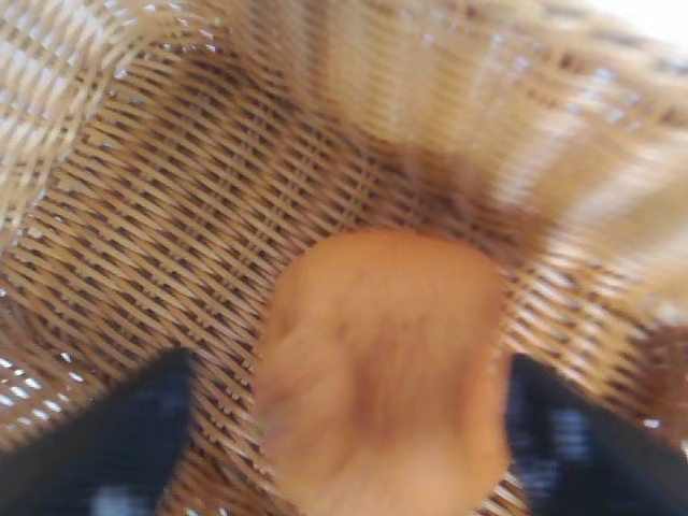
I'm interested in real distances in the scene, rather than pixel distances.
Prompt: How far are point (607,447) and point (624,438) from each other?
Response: ~0.3 cm.

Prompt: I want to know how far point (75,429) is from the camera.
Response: ~8.4 cm.

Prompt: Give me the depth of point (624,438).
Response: ~8.6 cm.

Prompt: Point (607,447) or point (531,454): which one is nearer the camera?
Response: Point (607,447).

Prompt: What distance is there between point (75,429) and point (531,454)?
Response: ~8.8 cm.

